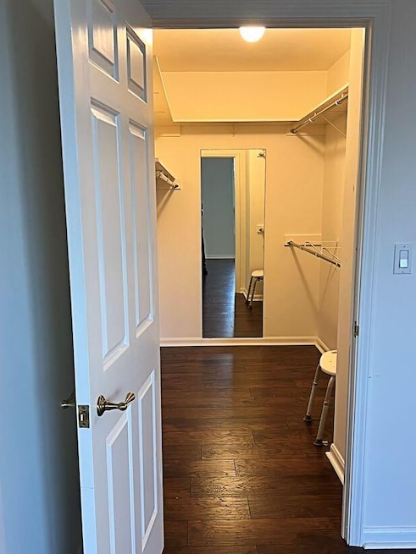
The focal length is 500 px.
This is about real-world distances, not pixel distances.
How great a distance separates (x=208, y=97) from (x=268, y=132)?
2.21 ft

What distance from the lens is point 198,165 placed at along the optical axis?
4.96m

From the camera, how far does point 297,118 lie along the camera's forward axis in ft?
15.3

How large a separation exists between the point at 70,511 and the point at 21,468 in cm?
56

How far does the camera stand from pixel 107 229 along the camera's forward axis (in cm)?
132

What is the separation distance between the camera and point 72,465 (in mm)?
1793

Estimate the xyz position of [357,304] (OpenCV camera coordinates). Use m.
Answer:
(0.59, 0.11, 1.97)

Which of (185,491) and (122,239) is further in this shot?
(185,491)

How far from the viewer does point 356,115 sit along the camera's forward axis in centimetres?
245

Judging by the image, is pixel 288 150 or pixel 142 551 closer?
pixel 142 551

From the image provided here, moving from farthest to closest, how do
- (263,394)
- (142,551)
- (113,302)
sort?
(263,394), (142,551), (113,302)

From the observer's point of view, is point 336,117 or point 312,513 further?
point 336,117

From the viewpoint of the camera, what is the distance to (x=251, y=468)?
2706mm

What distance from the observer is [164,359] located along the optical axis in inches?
187

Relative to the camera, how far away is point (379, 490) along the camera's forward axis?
208 centimetres

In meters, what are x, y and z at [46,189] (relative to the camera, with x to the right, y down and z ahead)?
(-0.49, -0.26, 1.55)

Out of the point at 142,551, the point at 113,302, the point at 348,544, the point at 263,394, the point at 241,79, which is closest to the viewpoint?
the point at 113,302

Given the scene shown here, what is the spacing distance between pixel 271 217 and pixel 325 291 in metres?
0.91

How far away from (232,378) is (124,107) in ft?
10.0

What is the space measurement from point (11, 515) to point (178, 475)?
1.53 metres

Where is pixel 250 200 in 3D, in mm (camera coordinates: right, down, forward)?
(462, -827, 5553)

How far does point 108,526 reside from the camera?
4.39ft

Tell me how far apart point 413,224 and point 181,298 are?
340cm
